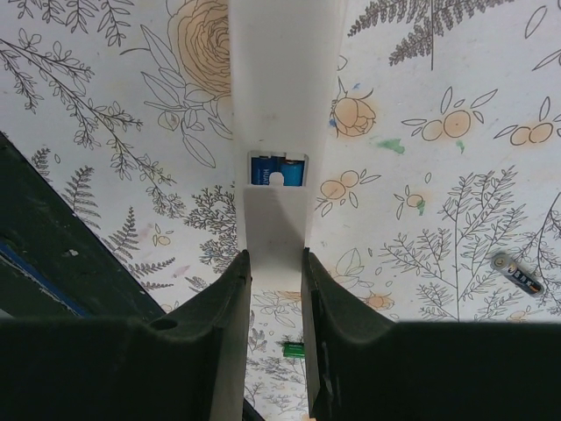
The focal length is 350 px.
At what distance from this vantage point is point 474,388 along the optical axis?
30mm

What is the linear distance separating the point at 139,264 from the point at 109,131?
9.4 cm

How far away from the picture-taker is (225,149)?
0.157 m

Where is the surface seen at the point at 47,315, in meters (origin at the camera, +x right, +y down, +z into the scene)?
(-0.179, 0.078, 0.262)

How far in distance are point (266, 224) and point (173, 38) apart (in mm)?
77

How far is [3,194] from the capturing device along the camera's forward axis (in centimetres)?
18.5

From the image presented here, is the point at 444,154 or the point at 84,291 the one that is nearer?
the point at 444,154

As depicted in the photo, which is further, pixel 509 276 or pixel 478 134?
pixel 509 276

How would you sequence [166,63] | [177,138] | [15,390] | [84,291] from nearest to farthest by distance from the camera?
[15,390], [166,63], [177,138], [84,291]

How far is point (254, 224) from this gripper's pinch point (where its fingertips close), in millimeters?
21

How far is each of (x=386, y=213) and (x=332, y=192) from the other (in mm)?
32

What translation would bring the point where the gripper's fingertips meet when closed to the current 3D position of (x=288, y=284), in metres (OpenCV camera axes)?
(0.005, 0.015, 0.019)

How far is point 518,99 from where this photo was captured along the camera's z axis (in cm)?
13.6

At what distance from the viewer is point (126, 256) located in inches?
8.32

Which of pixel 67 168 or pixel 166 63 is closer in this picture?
pixel 166 63

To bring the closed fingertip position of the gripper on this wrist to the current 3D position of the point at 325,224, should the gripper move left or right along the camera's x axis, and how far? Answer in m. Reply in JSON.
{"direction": "right", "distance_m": 0.026}

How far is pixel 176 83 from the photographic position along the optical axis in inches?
5.40

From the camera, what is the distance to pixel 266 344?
28.1cm

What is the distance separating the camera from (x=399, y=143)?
151mm

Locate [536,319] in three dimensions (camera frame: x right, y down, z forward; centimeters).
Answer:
(18.1, 7.5, 24.2)

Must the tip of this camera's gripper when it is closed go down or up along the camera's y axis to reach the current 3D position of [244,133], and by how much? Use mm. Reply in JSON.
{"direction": "up", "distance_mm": 49}

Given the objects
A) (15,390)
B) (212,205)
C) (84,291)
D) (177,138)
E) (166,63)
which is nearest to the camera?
(15,390)

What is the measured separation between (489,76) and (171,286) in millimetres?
210

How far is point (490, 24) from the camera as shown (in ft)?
0.389

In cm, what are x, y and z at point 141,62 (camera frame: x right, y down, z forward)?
(-5.4, -5.9, 13.2)

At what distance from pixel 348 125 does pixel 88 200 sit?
13.8 centimetres
